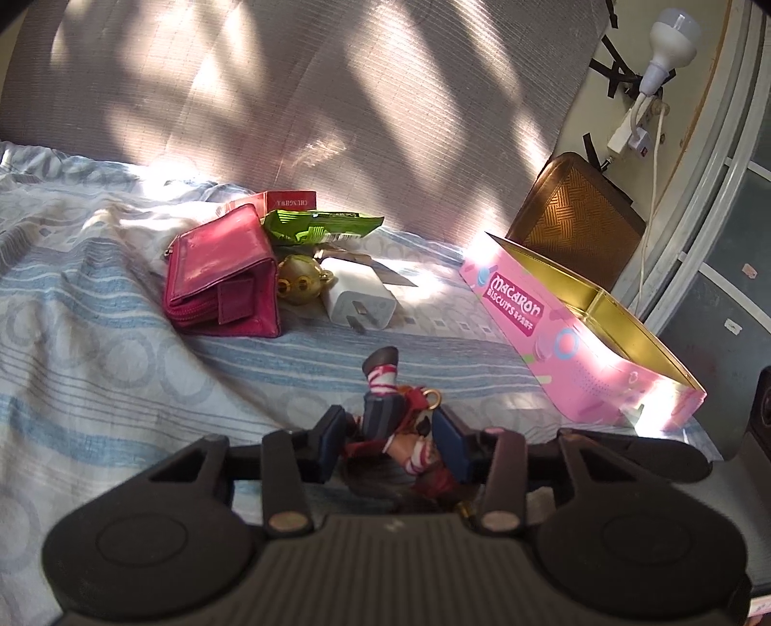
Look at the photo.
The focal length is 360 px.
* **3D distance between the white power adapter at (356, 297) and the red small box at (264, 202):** 5 in
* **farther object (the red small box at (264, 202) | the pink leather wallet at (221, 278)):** the red small box
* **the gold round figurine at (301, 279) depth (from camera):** 9 in
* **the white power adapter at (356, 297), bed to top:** 1 in
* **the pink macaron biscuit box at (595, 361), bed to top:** 3 in
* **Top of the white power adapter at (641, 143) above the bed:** 14 in
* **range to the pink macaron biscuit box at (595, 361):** 10 in
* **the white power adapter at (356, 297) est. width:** 2 in
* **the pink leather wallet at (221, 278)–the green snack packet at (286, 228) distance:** 3 in
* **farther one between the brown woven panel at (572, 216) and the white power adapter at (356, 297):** the brown woven panel
